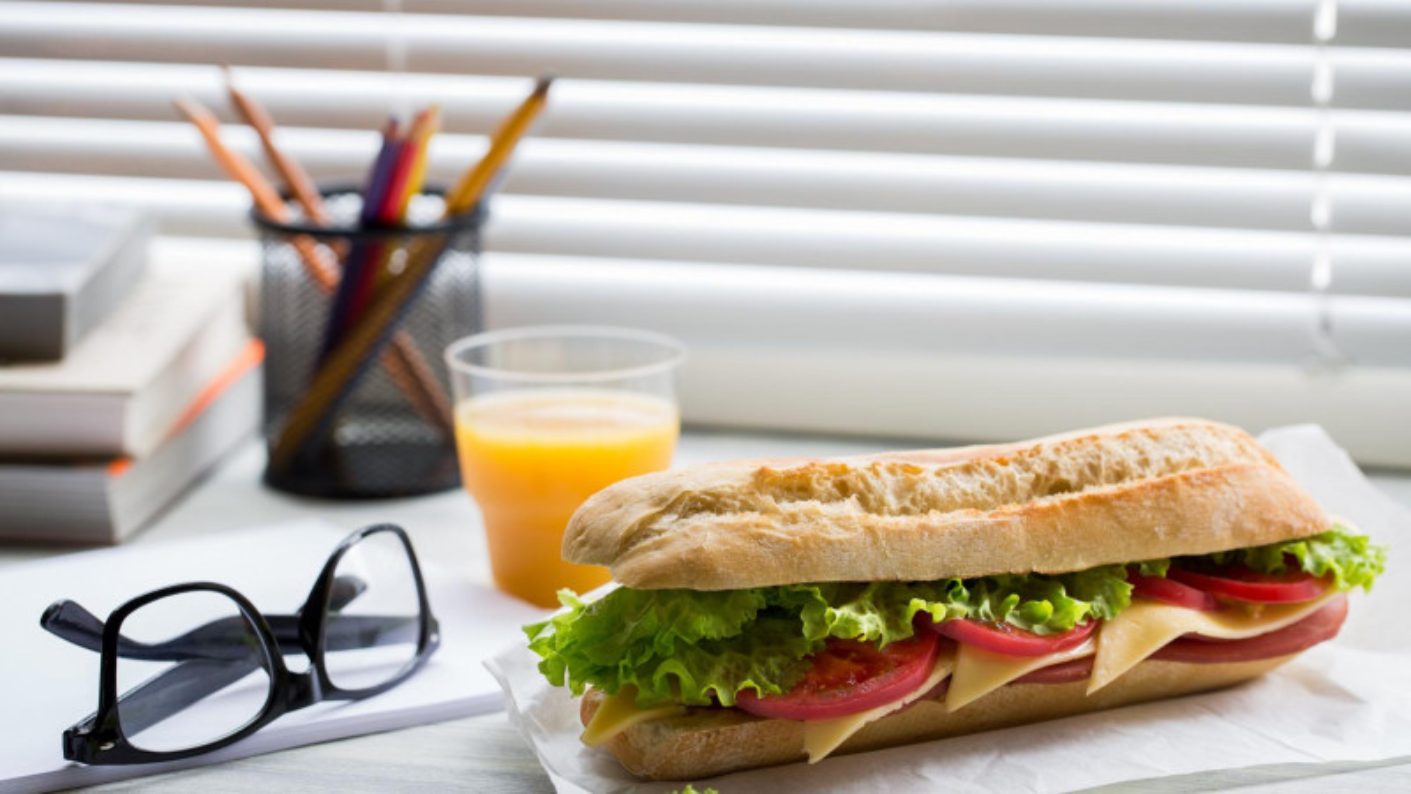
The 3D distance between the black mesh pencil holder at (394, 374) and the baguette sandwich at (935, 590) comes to 29cm.
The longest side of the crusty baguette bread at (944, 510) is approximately 21cm.
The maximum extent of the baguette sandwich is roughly 24cm.
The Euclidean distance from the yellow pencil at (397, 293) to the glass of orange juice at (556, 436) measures 12cm.
